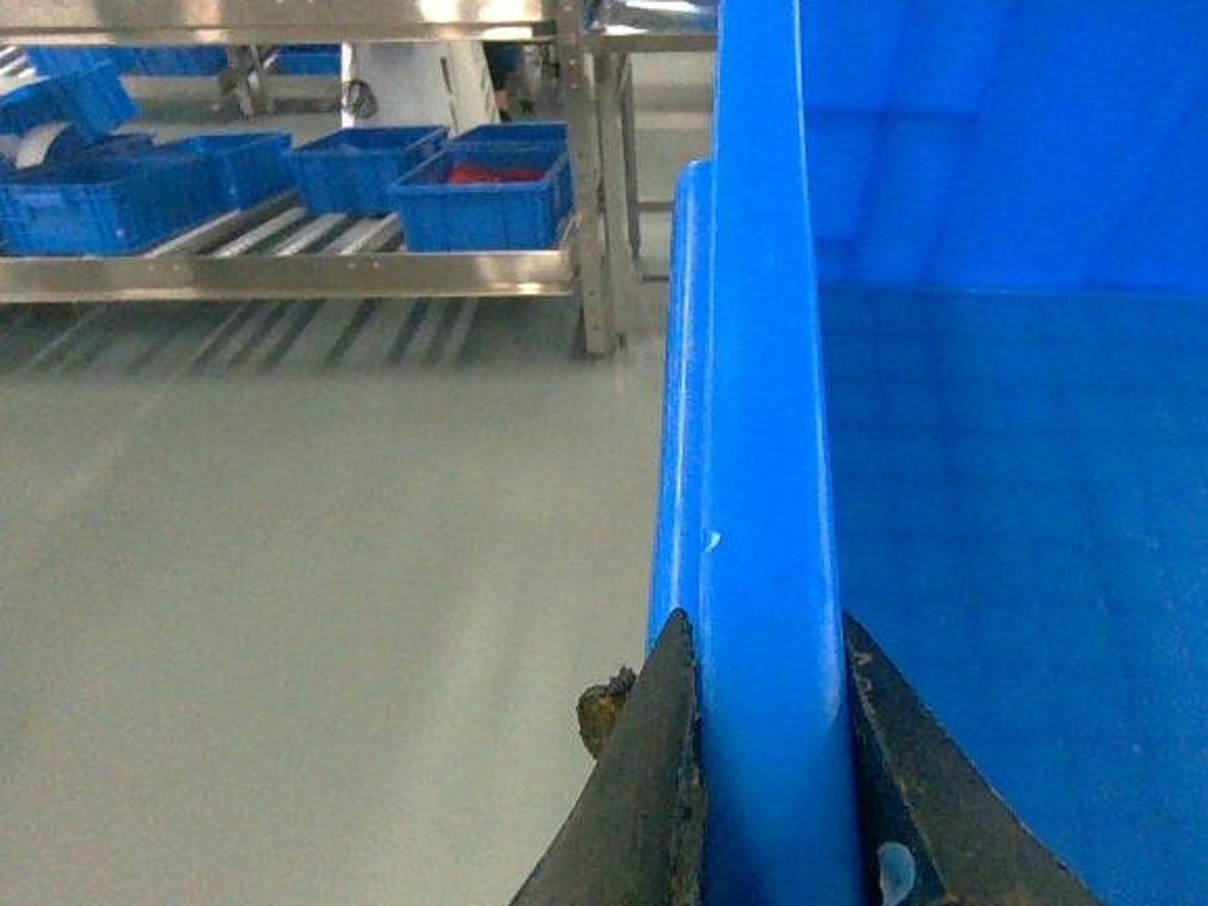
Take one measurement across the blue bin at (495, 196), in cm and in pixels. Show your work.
Actual size ≈ 36.6 cm
Endpoints: (395, 199), (570, 195)
Size in the image = sqrt((570 - 395)^2 + (199 - 195)^2) = 175 px
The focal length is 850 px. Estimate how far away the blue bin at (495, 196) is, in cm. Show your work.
Distance from the camera = focal length * actual size / size in the image = 850 * 36.6 / 175 = 177.8 cm
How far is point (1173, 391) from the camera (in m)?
0.300
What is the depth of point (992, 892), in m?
0.063
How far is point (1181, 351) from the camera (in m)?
0.309
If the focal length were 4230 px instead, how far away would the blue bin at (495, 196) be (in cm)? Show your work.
Distance from the camera = focal length * actual size / size in the image = 4230 * 36.6 / 175 = 884.7 cm
